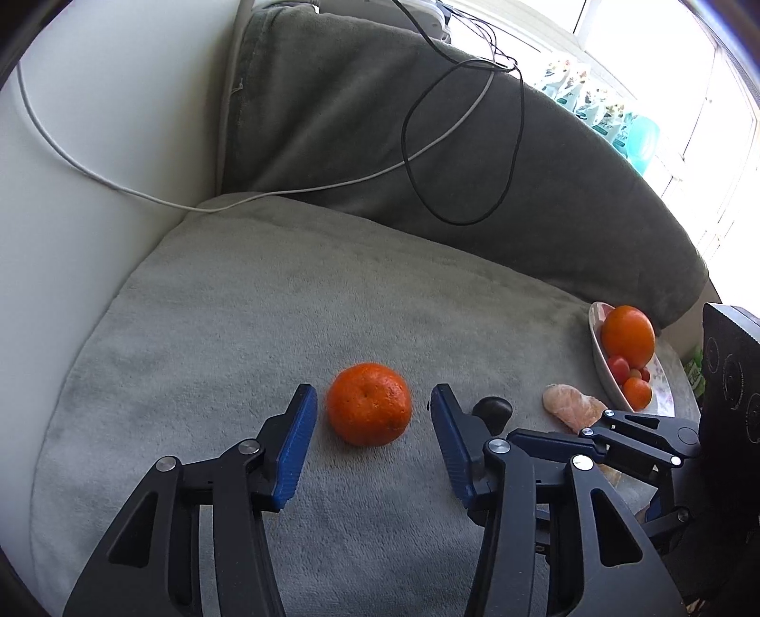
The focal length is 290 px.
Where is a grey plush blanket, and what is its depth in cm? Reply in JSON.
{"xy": [266, 303], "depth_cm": 17.5}
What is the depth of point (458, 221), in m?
0.290
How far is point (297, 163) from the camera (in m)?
0.246
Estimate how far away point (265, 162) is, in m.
0.242
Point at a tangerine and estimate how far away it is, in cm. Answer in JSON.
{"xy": [368, 403], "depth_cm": 12.3}
